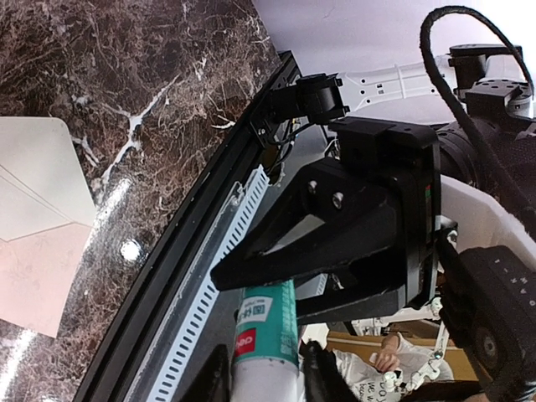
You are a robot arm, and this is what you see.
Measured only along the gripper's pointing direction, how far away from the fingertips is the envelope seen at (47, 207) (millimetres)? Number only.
118

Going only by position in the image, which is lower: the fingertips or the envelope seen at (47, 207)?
the fingertips

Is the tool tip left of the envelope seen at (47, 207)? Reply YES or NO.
NO

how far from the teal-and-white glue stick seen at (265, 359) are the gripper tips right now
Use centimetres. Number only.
1.6

